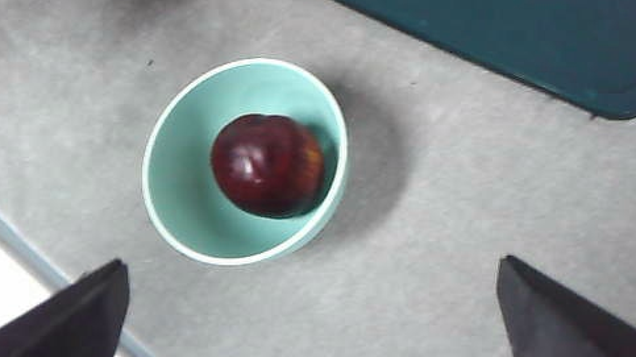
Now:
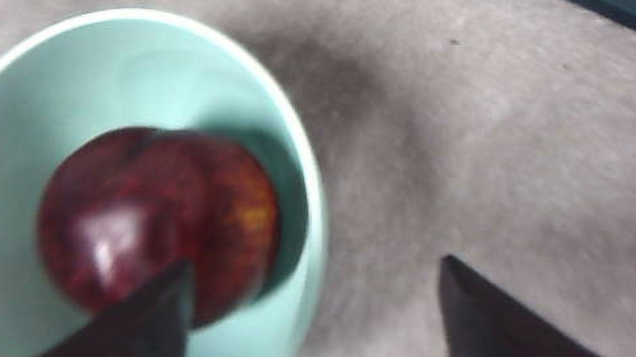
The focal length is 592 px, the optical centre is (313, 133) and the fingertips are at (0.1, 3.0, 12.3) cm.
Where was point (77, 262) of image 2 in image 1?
[234, 166]
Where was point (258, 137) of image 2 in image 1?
[312, 128]
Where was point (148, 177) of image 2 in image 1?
[267, 130]
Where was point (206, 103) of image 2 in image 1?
[286, 110]
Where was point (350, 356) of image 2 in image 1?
[359, 238]
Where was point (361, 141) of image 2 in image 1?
[366, 133]
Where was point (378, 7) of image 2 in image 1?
[375, 66]
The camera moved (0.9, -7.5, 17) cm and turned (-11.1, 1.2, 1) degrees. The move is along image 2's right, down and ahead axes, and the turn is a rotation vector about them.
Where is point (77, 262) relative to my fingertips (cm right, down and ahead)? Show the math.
In image 1: (234, 166)
Lens distortion: small
With the camera's turn undone = (234, 166) rotated by (11.1, -1.2, -1) degrees = (220, 52)
Disparity in y = 52 - 262 = -210 px
Pixels from centre = 52 - 133 = -81 px
Depth = (focal length * move down - pixels from centre * move ahead) / disparity = (592 * (-7.5) - (-81) * 17) / (-210) = (-4440 - (-1377)) / (-210) = -3063 / (-210) = 14.6 cm
Right of the camera = (x - centre x) * depth / focal length = (77 - 313) * 14.6 / 592 = -5.8 cm
Down from the camera = (y - centre y) * depth / focal length = (262 - 133) * 14.6 / 592 = 3.2 cm
Offset = (right, down, depth) - fingertips = (-5.8, 3.2, 14.6) - (0.1, 3.0, 12.3) = (-5.9, 0.2, 2.3) cm
Would the fingertips close on that exact spot? no
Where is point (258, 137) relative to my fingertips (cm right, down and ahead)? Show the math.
In image 1: (312, 128)
Lens distortion: small
With the camera's turn undone = (312, 128) rotated by (11.1, -1.2, -1) degrees = (298, 12)
Disparity in y = 12 - 137 = -125 px
Pixels from centre = 12 - 133 = -121 px
Depth = (focal length * move down - pixels from centre * move ahead) / disparity = (592 * (-7.5) - (-121) * 17) / (-125) = (-4440 - (-2057)) / (-125) = -2383 / (-125) = 19.1 cm
Right of the camera = (x - centre x) * depth / focal length = (258 - 313) * 19.1 / 592 = -1.8 cm
Down from the camera = (y - centre y) * depth / focal length = (137 - 133) * 19.1 / 592 = 0.1 cm
Offset = (right, down, depth) - fingertips = (-1.8, 0.1, 19.1) - (0.1, 3.0, 12.3) = (-1.9, -2.9, 6.8) cm
Would the fingertips close on that exact spot? no
